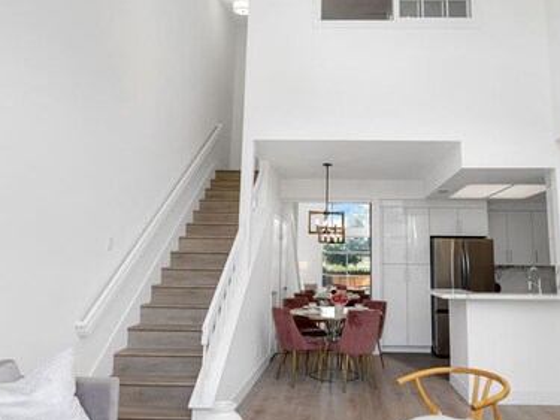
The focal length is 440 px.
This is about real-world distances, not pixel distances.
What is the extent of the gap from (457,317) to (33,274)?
410cm

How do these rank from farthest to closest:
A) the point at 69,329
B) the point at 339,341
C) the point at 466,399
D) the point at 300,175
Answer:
the point at 300,175
the point at 339,341
the point at 466,399
the point at 69,329

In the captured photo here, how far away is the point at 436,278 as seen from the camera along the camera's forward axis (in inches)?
269

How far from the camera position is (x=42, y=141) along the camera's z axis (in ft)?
11.0

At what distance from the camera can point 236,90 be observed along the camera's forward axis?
8.27m

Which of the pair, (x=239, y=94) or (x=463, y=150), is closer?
(x=463, y=150)

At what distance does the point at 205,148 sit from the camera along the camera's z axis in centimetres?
657

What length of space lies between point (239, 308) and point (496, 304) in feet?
8.70

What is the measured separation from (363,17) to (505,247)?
180 inches

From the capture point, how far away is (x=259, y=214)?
17.5ft

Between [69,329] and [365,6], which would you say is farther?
[365,6]

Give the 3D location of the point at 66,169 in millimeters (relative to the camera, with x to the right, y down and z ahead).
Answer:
(-1620, -315, 3629)

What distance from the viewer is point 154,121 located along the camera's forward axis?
507 centimetres

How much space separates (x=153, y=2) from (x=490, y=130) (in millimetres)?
3933

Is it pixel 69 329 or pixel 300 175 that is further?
pixel 300 175

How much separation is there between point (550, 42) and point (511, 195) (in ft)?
8.93

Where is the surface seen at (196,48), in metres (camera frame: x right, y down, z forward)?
(-1.13, -2.25, 6.27)

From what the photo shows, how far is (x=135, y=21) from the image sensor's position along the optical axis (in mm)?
4596

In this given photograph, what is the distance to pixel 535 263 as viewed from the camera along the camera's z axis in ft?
23.9

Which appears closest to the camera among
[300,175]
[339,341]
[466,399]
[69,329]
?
[69,329]

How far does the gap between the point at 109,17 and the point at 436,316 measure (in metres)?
5.86

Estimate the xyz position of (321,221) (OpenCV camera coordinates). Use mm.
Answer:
(695, 190, 7056)

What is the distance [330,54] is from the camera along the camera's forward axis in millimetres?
4871
